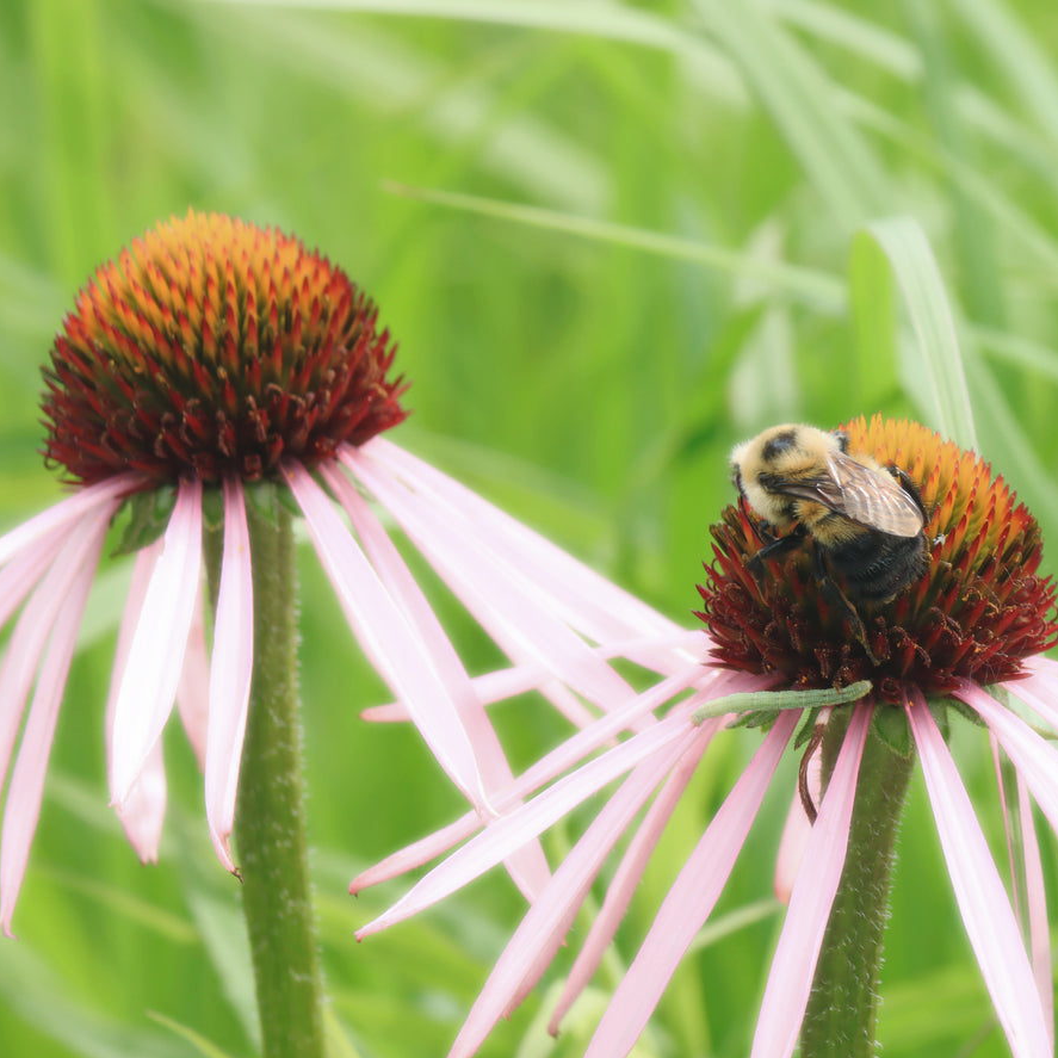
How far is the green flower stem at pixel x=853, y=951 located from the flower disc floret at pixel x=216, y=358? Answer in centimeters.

7.7 cm

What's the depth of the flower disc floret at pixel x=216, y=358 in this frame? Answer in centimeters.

21.0 cm

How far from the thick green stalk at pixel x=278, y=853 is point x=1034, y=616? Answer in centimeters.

6.2 cm

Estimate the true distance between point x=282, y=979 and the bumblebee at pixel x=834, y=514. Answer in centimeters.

5.6 cm

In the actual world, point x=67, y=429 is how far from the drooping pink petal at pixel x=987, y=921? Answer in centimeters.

9.0 cm

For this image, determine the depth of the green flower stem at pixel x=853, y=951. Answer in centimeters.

18.1 cm

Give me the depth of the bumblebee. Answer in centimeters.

18.9 cm

